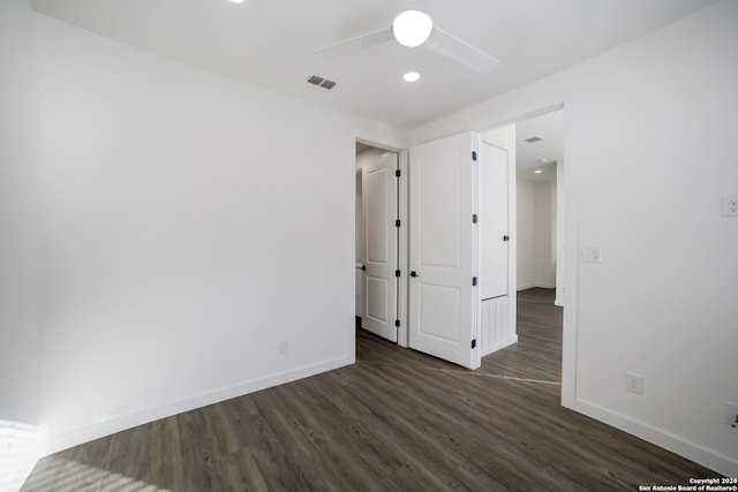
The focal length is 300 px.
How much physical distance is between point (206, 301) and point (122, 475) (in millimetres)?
1114

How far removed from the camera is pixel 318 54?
5.30 feet

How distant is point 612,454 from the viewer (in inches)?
71.5

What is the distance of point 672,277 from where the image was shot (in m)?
1.88

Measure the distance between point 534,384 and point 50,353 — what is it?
3.66 metres

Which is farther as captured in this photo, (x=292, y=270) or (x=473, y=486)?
(x=292, y=270)

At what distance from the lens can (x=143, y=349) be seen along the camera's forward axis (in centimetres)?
213

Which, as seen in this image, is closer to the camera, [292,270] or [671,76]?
[671,76]

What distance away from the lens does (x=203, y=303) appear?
2.37m

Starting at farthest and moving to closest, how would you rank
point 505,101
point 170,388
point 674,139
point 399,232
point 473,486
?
1. point 399,232
2. point 505,101
3. point 170,388
4. point 674,139
5. point 473,486

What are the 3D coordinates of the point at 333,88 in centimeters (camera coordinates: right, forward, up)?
(-32, 267, 143)

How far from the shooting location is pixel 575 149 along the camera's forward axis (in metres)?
2.32

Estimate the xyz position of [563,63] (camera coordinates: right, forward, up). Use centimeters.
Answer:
(151, 230, 142)

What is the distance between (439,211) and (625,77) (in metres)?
1.77

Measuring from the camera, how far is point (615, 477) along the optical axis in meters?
1.63

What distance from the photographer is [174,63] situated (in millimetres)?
2268

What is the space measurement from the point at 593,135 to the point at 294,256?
2.65m

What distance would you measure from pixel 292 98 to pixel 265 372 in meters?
2.56

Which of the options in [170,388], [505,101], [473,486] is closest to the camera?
[473,486]

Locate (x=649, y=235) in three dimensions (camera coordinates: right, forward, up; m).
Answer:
(1.87, 1.97, 0.07)

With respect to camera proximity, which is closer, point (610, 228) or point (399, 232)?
point (610, 228)

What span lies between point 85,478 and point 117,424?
1.38 ft

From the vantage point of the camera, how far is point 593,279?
2.23 metres
